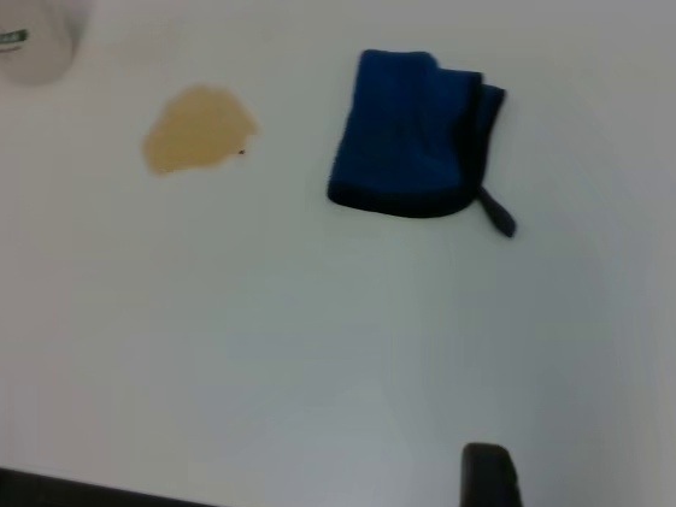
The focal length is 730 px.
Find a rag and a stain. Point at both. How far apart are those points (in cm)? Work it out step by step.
Rag: at (411, 152), depth ≈ 51.4 cm
Stain: at (199, 129), depth ≈ 53.8 cm
Difference in the image plane ≈ 15.5 cm
Depth difference = 53.8 - 51.4 = 2.4 cm
Straight-line distance = sqrt(difference in the image plane^2 + depth difference^2) = sqrt(15.5^2 + 2.4^2) = 15.7 cm
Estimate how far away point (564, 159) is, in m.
0.52
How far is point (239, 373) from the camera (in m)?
0.47
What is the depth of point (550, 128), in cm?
52.8
